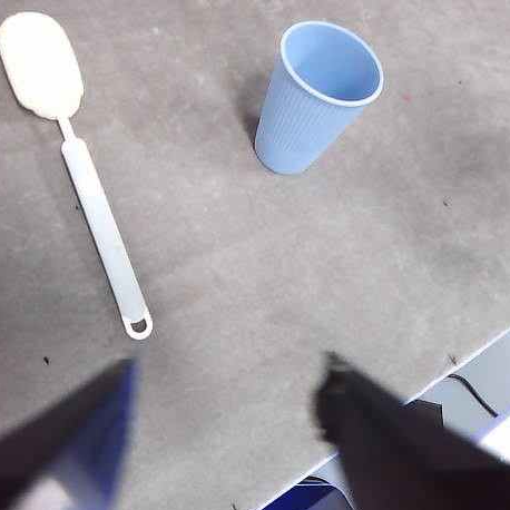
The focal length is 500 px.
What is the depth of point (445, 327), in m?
0.43
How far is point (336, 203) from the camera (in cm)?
46.4
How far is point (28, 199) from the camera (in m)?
0.39
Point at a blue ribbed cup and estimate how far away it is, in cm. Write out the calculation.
Location: (327, 75)
Edges: (269, 88), (359, 113)
Size in the image = sqrt((359 - 269)**2 + (113 - 88)**2) = 93 px
Physical size ~ 7.4 cm
Depth = focal length * physical size / size in the image = 500 * 7.4 / 93 = 39.8 cm
